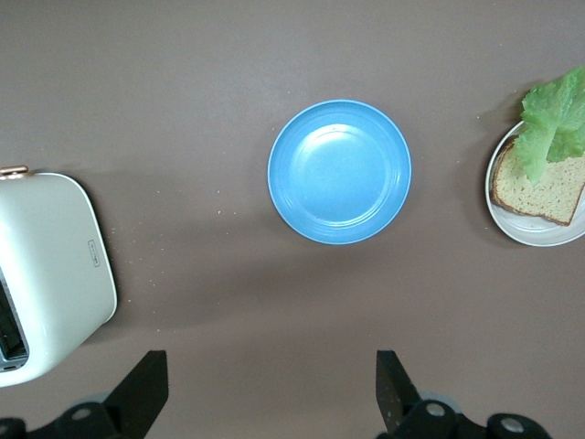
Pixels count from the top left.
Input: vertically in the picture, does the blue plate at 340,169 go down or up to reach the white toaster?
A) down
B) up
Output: A)
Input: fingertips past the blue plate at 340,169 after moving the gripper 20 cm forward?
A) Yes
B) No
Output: B)
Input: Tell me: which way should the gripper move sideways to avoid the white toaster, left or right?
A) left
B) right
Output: B)
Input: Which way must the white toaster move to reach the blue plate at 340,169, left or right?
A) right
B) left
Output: A)
